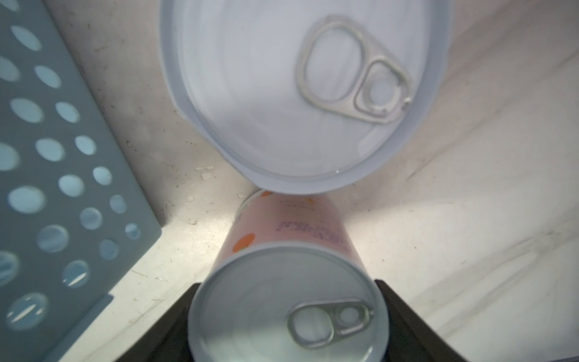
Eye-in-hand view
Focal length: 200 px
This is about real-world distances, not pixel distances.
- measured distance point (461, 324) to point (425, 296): 40 mm.
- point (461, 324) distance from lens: 155 mm.
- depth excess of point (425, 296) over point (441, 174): 23 mm.
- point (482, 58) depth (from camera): 109 mm.
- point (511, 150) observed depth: 122 mm.
